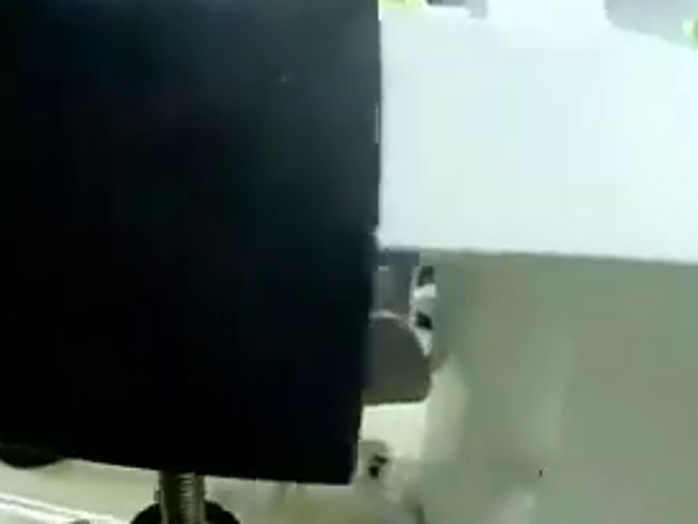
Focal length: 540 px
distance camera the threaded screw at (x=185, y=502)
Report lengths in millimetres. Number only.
89

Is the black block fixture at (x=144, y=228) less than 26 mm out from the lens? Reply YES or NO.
NO

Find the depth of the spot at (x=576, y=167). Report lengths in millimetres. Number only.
53

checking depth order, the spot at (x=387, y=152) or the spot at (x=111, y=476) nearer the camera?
spot at (x=387, y=152)

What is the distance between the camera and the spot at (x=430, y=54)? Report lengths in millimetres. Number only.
52

